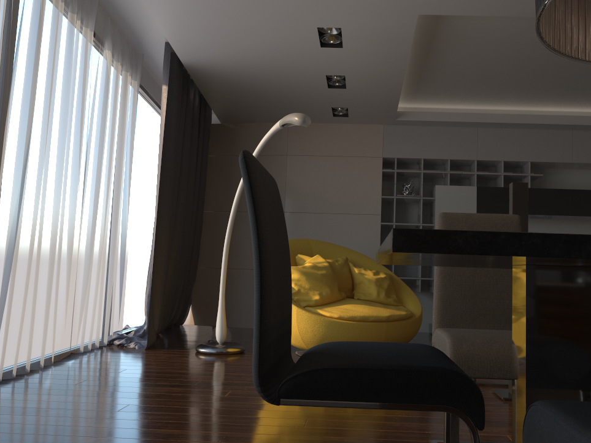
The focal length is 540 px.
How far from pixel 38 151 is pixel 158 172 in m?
1.38

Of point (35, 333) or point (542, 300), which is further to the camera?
point (35, 333)

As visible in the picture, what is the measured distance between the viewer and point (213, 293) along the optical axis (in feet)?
21.9

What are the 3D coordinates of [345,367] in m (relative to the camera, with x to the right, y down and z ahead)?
(0.11, 0.31, 1.16)

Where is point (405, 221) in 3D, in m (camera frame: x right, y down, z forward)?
(1.39, 0.00, 6.69)

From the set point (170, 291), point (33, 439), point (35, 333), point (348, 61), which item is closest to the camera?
point (33, 439)

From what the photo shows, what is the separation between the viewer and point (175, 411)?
2655 mm

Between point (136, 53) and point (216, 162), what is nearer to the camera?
point (136, 53)

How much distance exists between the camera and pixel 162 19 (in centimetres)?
410

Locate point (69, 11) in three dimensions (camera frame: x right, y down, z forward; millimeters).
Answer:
(-1523, -1424, 3823)

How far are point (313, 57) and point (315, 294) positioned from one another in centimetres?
199

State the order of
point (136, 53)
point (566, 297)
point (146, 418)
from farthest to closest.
point (136, 53), point (146, 418), point (566, 297)

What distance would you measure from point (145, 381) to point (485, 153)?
15.4 ft

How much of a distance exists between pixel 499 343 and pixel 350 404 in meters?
0.79

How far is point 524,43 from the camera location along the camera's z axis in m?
4.43

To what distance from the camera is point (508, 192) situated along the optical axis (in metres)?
6.21

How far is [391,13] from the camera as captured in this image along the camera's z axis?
3.71 m

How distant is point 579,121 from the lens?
5.98 metres

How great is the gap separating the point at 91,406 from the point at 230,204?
13.6ft

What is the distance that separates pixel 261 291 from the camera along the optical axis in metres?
1.21

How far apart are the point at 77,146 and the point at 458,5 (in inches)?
111

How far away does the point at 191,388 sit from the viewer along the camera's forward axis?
3.16 meters

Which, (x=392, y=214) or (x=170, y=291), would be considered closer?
(x=170, y=291)
